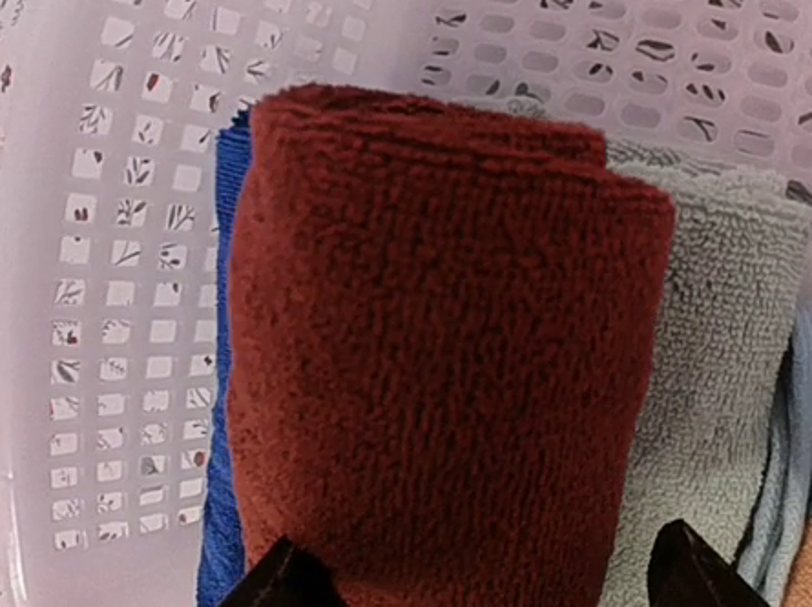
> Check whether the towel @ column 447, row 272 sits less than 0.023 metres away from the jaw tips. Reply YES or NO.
NO.
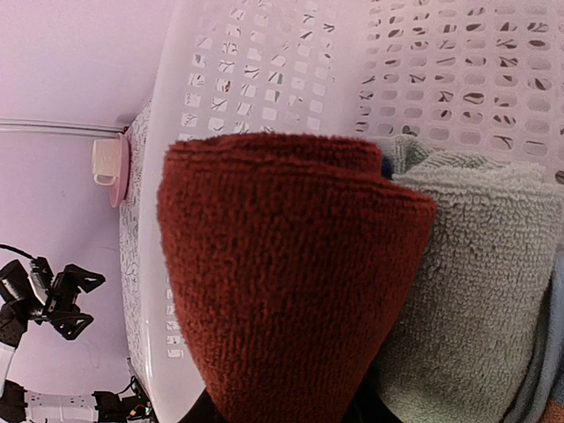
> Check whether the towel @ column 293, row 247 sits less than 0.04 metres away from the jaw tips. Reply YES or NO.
NO.
